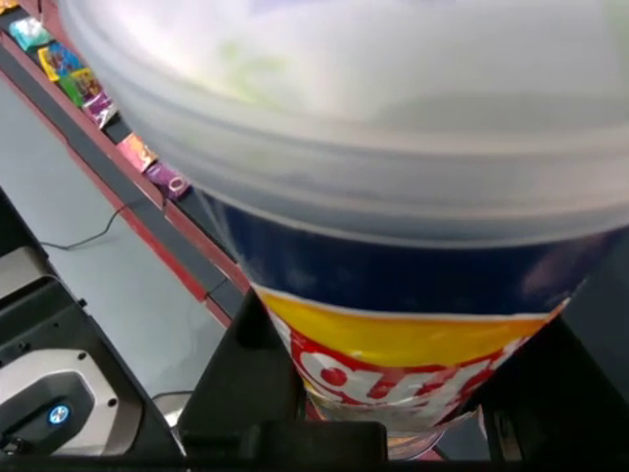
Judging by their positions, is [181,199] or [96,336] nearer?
[96,336]

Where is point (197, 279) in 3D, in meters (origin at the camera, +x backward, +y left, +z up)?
(-1.241, 0.326, -0.125)

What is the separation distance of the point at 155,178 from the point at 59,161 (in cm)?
92.3

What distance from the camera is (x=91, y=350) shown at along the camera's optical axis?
1.422 ft

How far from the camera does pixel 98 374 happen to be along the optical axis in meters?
0.414

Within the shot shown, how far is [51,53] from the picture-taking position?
111.1cm

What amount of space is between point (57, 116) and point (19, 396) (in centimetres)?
154.9

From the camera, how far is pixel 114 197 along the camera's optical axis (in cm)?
146.4

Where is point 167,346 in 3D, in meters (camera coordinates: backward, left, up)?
(-1.258, 0.414, -0.315)

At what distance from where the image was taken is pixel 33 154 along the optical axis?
165.6 cm

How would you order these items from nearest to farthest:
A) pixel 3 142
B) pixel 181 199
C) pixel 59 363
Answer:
1. pixel 59 363
2. pixel 181 199
3. pixel 3 142

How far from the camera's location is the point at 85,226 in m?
1.477

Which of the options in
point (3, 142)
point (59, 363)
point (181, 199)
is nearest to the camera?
point (59, 363)

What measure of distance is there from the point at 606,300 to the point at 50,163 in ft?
5.886

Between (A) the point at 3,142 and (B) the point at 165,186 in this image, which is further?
(A) the point at 3,142

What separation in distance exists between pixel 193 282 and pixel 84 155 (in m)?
0.684

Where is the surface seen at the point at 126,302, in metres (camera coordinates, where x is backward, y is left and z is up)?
(-1.344, 0.562, -0.200)

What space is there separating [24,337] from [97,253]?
108.3 cm

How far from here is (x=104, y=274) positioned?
140.0 cm

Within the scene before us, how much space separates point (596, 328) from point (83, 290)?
1440 millimetres

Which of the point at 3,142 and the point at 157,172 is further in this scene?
the point at 3,142

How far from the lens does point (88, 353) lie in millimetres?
431

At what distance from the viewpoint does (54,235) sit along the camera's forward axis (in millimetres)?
1479
